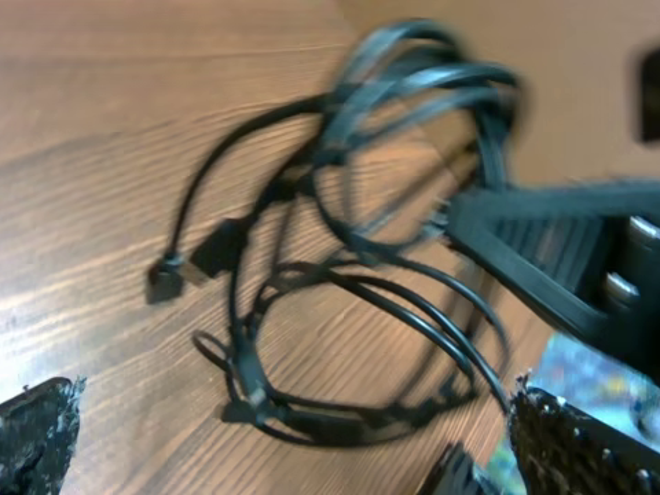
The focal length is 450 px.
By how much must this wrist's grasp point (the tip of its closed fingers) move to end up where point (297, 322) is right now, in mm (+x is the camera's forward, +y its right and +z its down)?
(384, -28, 47)

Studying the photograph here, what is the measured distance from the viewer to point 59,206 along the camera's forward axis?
37.2 centimetres

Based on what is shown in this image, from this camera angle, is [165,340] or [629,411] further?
[629,411]

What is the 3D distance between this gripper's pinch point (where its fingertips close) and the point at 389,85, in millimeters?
79

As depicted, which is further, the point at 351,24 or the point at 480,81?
the point at 351,24

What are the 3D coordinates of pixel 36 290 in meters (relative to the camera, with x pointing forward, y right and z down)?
(0.334, -0.230, 0.034)

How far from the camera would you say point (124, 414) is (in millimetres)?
337

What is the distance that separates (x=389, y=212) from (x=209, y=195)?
292mm

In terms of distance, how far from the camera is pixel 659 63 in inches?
7.51

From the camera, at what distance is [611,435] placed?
0.073 m

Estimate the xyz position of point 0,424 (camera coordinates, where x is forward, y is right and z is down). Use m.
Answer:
(0.068, -0.053, 0.029)

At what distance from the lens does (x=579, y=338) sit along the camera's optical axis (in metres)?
0.162

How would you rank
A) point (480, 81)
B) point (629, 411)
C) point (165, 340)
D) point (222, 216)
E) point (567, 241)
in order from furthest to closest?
point (629, 411)
point (222, 216)
point (165, 340)
point (567, 241)
point (480, 81)

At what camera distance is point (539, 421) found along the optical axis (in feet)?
0.291

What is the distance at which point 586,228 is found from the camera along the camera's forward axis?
0.544 ft

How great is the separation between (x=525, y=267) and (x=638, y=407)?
33.03 inches

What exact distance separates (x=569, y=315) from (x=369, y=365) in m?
0.373

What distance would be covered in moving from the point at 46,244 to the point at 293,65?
468mm

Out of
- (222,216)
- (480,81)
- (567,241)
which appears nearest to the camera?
(480,81)

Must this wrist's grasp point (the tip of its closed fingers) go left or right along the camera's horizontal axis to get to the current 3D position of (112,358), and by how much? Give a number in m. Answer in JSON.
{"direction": "left", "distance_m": 0.169}

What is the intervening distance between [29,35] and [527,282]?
1.658ft

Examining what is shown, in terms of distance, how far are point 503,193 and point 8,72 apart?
0.452 m

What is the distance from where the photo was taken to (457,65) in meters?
0.127

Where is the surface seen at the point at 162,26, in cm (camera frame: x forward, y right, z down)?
(54.6, -21.0, -27.7)

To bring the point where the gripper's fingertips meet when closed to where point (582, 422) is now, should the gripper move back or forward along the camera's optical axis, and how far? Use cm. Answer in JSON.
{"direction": "back", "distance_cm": 1.7}

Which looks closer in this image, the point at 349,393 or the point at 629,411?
the point at 349,393

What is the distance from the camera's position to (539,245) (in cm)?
16.8
